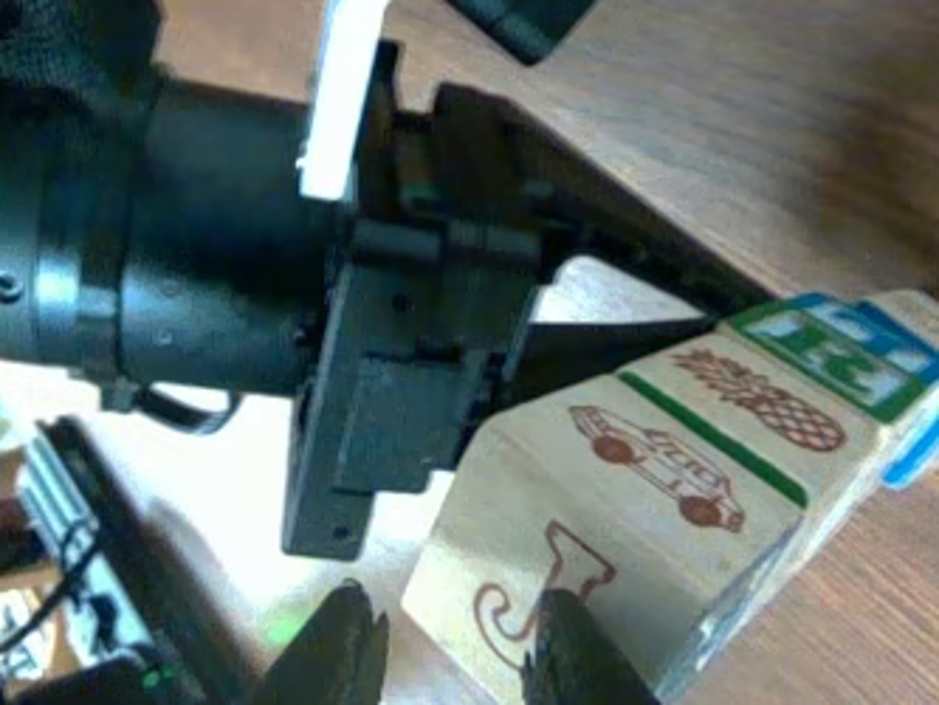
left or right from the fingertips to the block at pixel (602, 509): right
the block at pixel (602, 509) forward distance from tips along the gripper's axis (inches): 0.4
